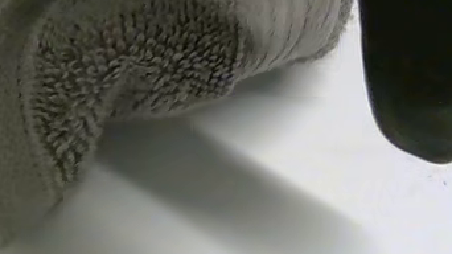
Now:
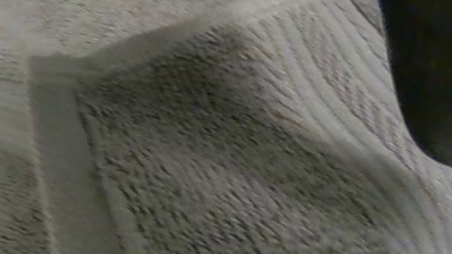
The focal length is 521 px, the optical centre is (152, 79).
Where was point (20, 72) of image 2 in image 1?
out of view
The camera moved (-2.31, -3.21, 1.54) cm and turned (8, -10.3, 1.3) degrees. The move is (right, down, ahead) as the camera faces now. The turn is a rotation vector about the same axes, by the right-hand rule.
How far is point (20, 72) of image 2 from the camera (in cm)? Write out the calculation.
In image 1: out of view, so can't triangulate
Depth by eye ≈ 26.2 cm
